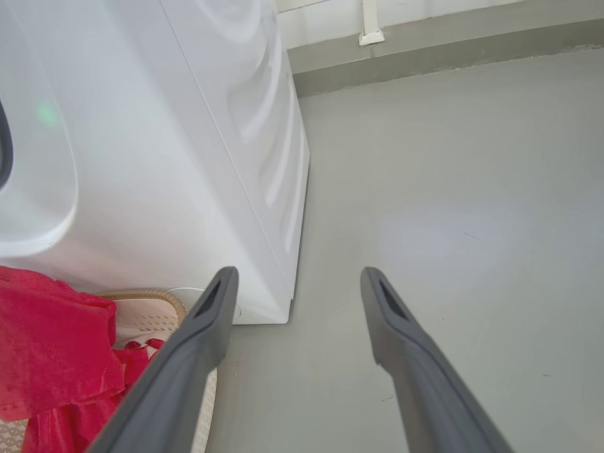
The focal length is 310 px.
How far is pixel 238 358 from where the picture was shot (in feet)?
1.425

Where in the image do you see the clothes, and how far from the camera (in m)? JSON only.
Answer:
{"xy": [38, 333], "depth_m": 0.268}

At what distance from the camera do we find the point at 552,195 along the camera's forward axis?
0.505 meters

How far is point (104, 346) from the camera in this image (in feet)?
1.042

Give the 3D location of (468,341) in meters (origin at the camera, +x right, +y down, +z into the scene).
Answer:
(0.204, 0.142, 0.388)

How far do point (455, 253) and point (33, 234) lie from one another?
55.9 cm

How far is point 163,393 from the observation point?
0.062m

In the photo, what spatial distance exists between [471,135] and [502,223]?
24.4 cm

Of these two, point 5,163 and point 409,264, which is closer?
point 5,163

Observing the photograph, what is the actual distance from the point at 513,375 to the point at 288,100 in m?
0.497

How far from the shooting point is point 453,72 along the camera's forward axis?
840 millimetres

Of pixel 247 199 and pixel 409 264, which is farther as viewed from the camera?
pixel 409 264

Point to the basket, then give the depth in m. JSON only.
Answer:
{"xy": [150, 314], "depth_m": 0.397}

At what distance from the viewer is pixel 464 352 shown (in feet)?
1.252

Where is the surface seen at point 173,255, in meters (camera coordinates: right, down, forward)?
(-0.137, 0.031, 0.323)

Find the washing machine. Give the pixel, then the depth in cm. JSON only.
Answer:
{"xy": [170, 158], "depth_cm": 22.7}

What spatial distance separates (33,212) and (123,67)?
244mm

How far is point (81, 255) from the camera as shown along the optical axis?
13.31 inches

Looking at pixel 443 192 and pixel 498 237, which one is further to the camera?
pixel 443 192

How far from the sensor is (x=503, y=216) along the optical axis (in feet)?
1.643
